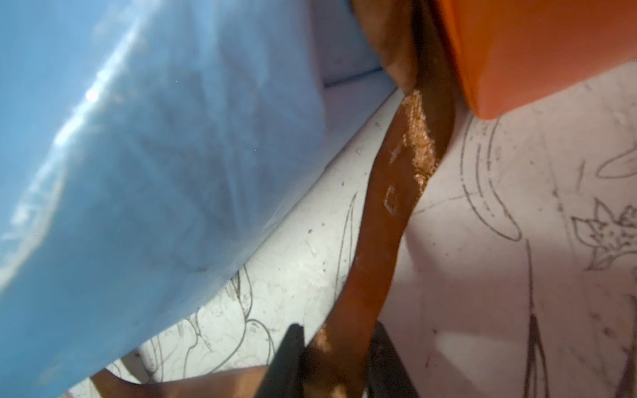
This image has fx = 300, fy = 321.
Question: Answer this for the image: pixel 562,154 closer to the camera than pixel 320,275? Write 1 for yes and 0 for no.
Answer: 1

Question: I'd like to know the distance between pixel 563,127 and pixel 320,275.
Answer: 89 millimetres

Question: Could you work out the distance between pixel 431,163 and pixel 592,364?
Answer: 65 millimetres

Question: Along the viewing direction, how far away is pixel 431,163?
Answer: 94 millimetres

Question: 200 millimetres — is pixel 390,94 closer than that to the camera? Write 1 for yes and 0 for no.
Answer: 1

Question: distance camera pixel 592,364
Answer: 81 millimetres

Question: Check whether the distance from the camera to pixel 630,323 is below 30 millimetres. Write 1 for yes and 0 for no.
Answer: 0

